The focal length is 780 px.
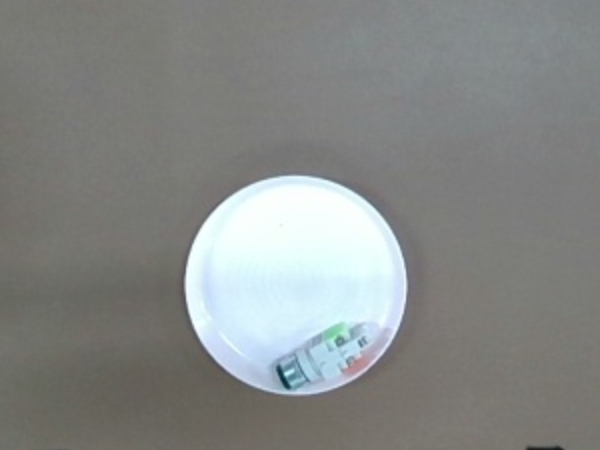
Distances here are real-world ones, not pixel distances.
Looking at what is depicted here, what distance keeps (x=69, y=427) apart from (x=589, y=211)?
1.587 feet

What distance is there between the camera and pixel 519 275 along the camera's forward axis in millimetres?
649

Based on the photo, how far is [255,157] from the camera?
0.655 m

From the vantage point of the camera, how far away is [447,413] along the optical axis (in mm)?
667

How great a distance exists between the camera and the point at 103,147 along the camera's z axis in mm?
664

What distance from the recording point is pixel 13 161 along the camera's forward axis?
2.200ft

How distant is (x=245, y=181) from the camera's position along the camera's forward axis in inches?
25.92

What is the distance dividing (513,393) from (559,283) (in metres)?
0.102

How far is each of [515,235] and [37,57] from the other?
430mm

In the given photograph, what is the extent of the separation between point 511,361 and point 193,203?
0.302m

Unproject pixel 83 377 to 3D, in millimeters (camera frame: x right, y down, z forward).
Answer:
(-186, 130, 687)

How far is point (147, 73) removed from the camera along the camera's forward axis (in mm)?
654

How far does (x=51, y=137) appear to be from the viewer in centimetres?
66.6

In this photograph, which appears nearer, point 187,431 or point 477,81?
point 477,81

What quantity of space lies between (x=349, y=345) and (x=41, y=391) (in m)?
0.273

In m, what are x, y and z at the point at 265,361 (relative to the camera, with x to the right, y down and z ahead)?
(-0.029, 0.115, 0.670)

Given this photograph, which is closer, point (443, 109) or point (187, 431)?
point (443, 109)

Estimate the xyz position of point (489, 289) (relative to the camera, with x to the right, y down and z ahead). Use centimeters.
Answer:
(16.1, 5.4, 65.3)

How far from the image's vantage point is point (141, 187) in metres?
0.665

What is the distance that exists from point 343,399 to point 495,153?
247 millimetres

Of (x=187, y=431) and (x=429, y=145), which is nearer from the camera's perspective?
(x=429, y=145)
